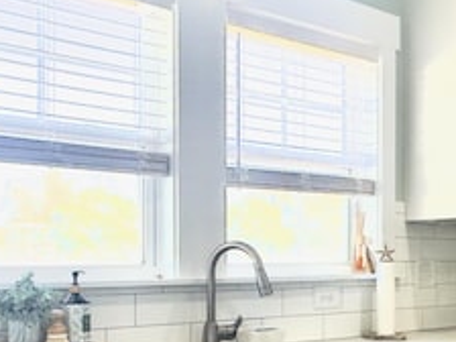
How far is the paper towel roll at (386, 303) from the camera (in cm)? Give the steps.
Edge pixels: (386, 259), (385, 337)
True size ≈ 30.2 cm
Size in pixels = √((386 − 385)² + (337 − 259)²) = 78 px
Focal length ≈ 610 px
Depth = focal length × true size / size in pixels = 610 × 30.2 / 78 = 236.2 cm
